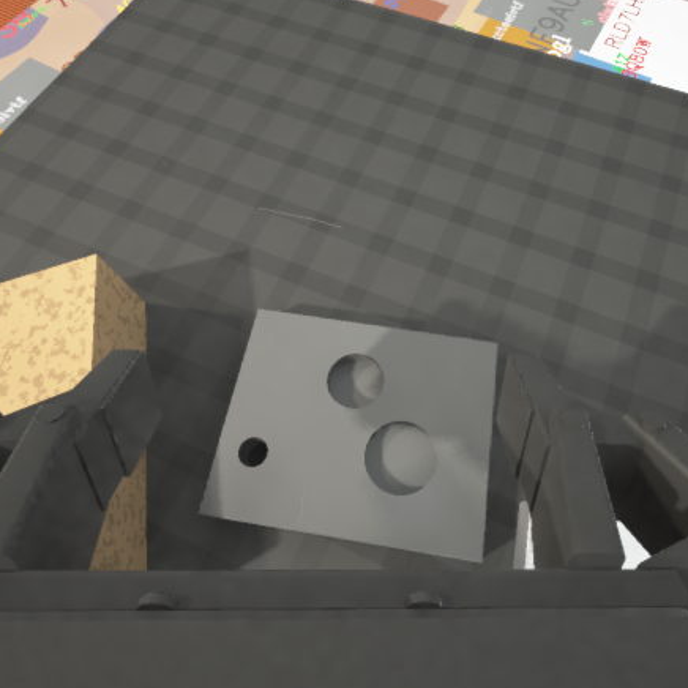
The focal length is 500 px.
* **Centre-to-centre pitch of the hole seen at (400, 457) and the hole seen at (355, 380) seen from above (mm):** 30 mm
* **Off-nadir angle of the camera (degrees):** 22 degrees
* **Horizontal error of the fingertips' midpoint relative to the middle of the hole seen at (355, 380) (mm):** 18 mm
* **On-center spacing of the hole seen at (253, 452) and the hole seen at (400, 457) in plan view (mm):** 48 mm
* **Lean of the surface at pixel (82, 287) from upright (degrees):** 78 degrees
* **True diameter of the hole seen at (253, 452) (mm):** 10 mm
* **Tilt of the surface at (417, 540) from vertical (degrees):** 89 degrees
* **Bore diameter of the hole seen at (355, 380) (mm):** 20 mm
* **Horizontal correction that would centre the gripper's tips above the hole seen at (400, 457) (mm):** 19 mm
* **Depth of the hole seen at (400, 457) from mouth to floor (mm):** 5 mm
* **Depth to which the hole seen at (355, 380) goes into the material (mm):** 8 mm
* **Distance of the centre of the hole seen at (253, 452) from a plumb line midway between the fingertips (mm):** 31 mm
